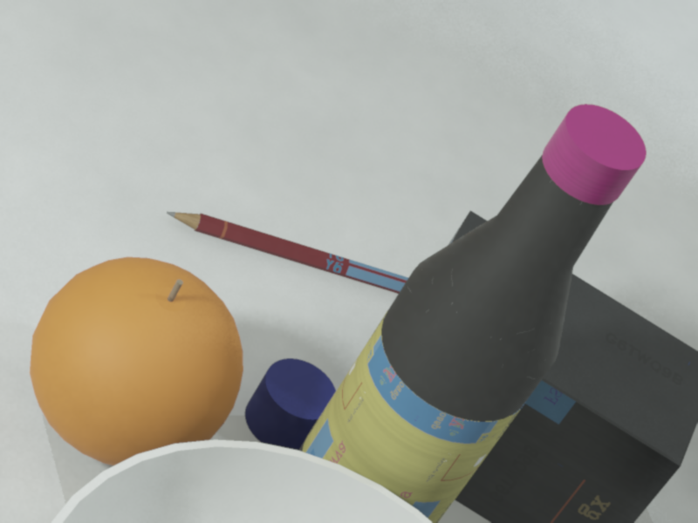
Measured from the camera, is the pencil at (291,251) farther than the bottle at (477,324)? Yep.
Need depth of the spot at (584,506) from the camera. ~90.9cm.
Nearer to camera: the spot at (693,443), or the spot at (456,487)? The spot at (456,487).
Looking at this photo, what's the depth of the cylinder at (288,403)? ~90.0cm.
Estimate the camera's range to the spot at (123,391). ~82.2cm.
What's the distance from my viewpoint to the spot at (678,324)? ~107.1cm.
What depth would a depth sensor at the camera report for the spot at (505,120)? ~112.5cm.
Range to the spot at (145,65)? ~104.0cm.
